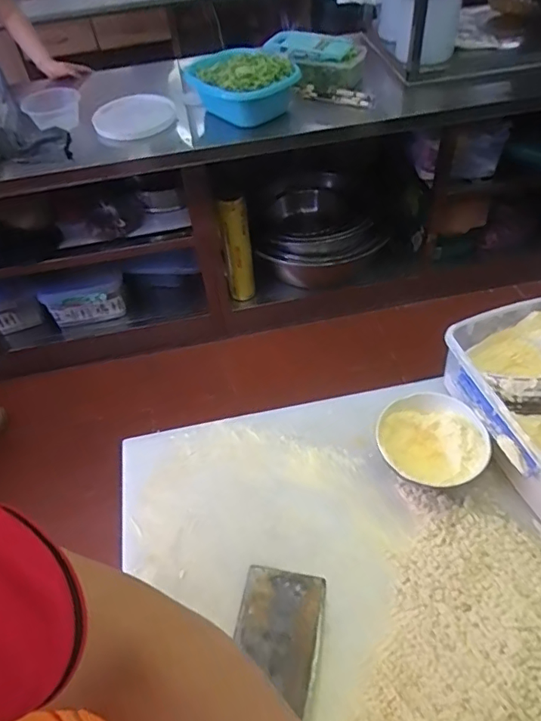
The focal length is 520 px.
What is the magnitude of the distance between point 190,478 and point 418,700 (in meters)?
0.391

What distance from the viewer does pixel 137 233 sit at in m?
1.663

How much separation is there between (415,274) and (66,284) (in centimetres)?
126.3

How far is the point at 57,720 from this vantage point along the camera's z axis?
38.9 cm

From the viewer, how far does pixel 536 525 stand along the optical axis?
2.203 ft

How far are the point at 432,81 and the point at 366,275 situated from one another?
648mm

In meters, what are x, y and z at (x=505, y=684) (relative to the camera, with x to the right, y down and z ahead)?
(0.235, 0.323, 0.523)

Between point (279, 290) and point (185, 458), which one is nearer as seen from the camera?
point (185, 458)

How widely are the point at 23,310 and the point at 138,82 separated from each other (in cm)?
94.1

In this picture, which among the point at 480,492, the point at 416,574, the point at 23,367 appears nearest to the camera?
the point at 416,574

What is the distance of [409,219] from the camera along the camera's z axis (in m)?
1.832

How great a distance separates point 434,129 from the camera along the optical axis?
148.5cm

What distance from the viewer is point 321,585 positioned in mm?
650

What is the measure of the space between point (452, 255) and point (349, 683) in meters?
1.702

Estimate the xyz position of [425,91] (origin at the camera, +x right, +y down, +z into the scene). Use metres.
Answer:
(0.497, -0.859, 1.677)

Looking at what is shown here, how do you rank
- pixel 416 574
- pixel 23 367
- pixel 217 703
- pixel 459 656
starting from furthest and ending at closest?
pixel 23 367
pixel 416 574
pixel 459 656
pixel 217 703

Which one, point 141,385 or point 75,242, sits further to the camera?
point 141,385

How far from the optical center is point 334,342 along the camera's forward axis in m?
1.952

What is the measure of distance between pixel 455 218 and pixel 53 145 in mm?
1323

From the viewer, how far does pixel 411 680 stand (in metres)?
0.563

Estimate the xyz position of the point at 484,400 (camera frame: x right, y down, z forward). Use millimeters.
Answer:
(291, 55, 711)

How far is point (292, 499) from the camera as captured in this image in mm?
729
